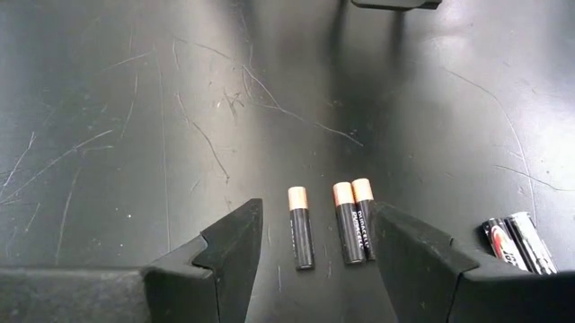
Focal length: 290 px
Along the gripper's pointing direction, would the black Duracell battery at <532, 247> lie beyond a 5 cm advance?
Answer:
No.
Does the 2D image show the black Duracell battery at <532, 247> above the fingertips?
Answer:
No.
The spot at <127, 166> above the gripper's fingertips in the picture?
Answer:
Yes.
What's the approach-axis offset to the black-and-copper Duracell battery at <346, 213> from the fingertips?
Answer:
About 5.0 cm.
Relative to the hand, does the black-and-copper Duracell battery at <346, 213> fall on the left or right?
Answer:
Right.
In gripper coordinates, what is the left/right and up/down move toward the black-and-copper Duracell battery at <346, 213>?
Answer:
Right by 2.2 cm / down by 2.7 cm.
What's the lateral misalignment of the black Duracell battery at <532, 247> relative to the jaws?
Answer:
Right by 11.9 cm.
